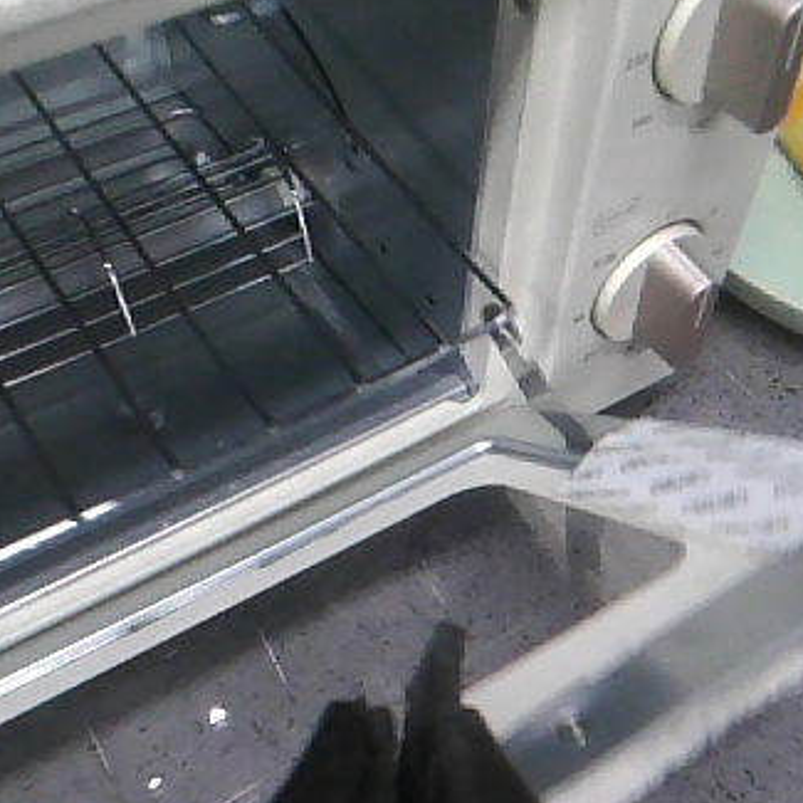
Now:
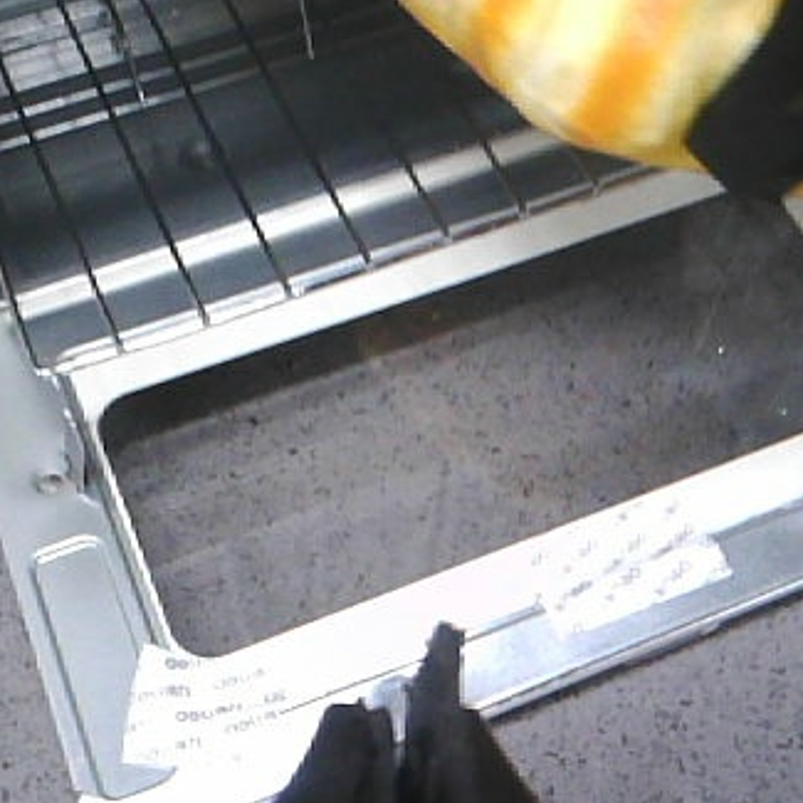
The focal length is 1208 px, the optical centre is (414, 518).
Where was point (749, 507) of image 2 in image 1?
out of view
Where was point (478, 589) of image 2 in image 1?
out of view
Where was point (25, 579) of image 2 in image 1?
out of view
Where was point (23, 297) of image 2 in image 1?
out of view
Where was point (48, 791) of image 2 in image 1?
out of view
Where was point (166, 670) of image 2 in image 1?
out of view
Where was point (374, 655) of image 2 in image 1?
out of view
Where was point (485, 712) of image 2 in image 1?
out of view
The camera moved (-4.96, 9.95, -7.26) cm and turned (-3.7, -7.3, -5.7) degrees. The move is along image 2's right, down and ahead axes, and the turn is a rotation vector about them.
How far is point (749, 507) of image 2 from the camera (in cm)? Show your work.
Same point in image 1: out of view, so can't triangulate
Depth by eye ~ 32.4 cm
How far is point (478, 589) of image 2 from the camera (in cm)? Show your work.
Same point in image 1: out of view, so can't triangulate
Depth by eye ~ 31.2 cm
